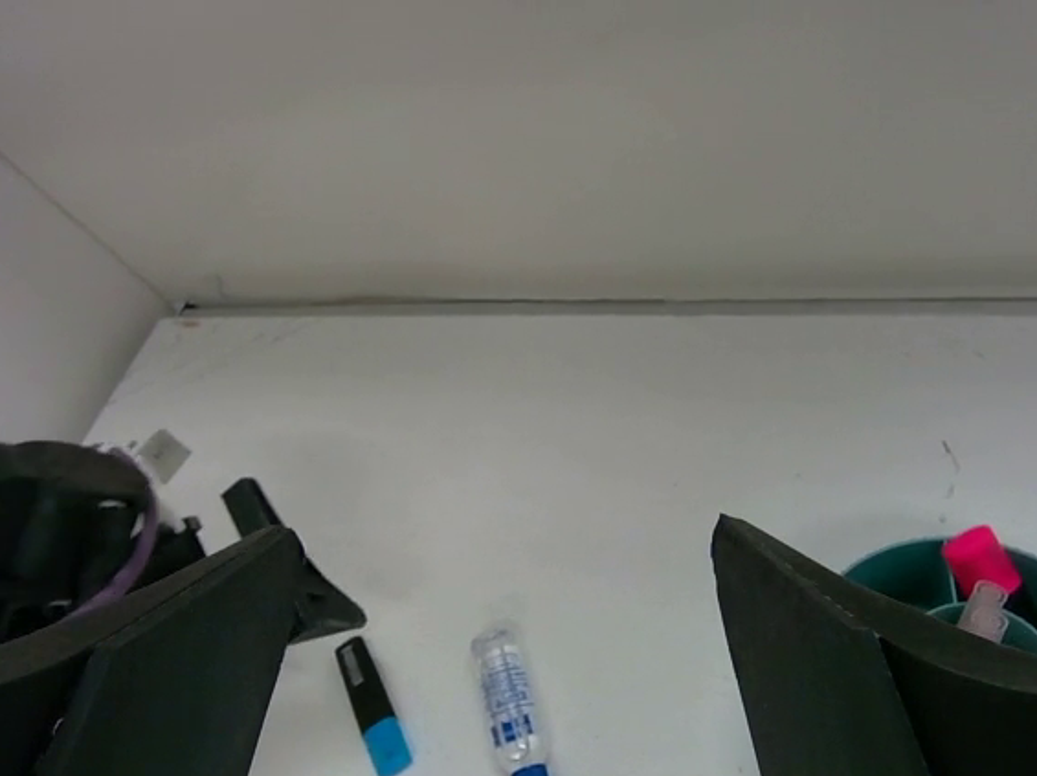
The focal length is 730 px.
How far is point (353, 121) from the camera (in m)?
0.57
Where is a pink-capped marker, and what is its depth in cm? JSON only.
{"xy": [981, 567], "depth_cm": 34.6}
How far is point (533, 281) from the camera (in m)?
0.68
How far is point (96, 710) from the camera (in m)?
0.08
